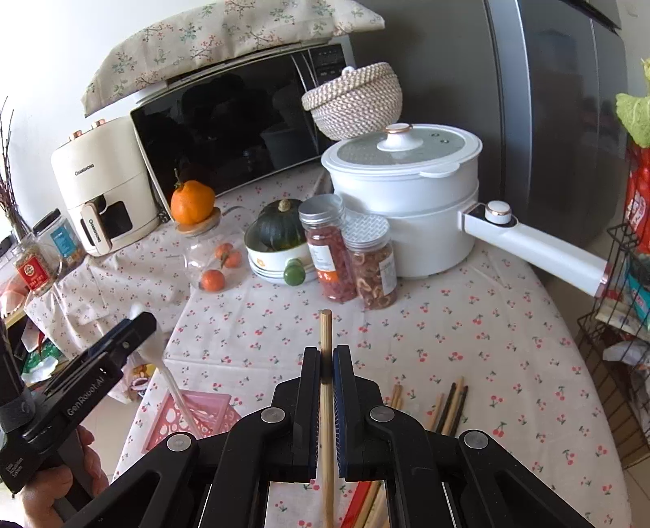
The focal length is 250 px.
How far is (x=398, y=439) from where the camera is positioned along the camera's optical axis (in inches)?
2.62

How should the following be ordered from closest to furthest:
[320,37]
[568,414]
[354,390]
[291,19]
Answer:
[354,390] → [568,414] → [291,19] → [320,37]

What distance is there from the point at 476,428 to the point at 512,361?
0.094 meters

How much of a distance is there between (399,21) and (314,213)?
1.908 feet

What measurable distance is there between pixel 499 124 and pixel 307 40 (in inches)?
15.92

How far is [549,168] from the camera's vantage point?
18.31 inches

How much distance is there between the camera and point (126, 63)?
33.9 cm

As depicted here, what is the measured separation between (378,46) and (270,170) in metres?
0.469

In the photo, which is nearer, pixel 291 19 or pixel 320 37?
pixel 291 19

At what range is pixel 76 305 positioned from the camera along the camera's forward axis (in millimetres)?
540

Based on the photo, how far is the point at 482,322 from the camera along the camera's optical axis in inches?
13.62

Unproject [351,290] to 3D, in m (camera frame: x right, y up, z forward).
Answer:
(0.035, -0.025, 0.430)

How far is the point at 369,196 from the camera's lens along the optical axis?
360mm

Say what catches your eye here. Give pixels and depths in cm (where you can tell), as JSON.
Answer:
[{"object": "long handle", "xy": [540, 252], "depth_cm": 27.8}, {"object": "cherry-print tablecloth", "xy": [467, 325], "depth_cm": 34.9}, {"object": "spoon", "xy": [171, 382]}, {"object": "wire rack", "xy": [618, 325]}, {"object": "white pot", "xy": [406, 195], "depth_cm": 34.0}, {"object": "green squash", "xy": [280, 240], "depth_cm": 46.3}]

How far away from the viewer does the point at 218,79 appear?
1.478ft

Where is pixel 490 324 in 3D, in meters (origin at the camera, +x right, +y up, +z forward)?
(0.208, -0.065, 0.338)

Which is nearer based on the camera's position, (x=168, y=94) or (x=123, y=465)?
(x=123, y=465)

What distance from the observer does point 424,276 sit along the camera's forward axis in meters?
0.433
